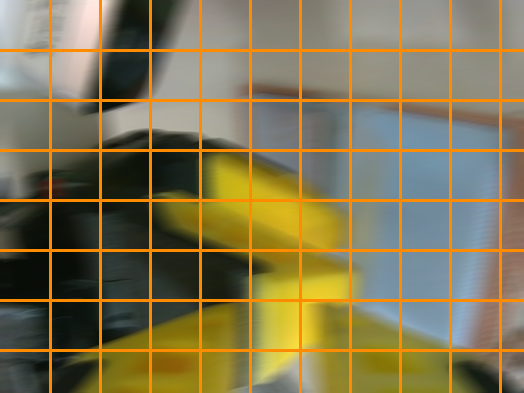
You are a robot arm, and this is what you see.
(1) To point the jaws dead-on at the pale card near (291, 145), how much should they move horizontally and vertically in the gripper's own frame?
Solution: Roughly 0.7 centimeters right and 0.6 centimeters up.
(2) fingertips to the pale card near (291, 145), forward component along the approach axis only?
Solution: Approximately 11.1 centimeters.
